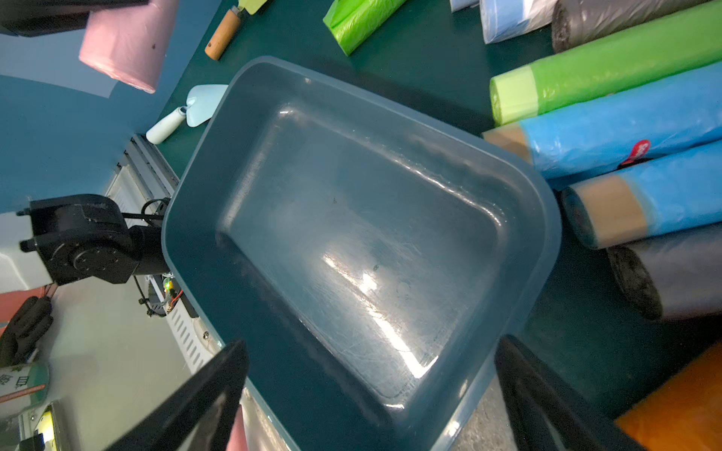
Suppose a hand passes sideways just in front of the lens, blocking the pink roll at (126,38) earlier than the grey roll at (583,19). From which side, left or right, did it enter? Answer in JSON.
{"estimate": "left"}
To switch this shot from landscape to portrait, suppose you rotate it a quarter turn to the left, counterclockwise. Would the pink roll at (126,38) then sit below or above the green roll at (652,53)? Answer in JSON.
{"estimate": "below"}
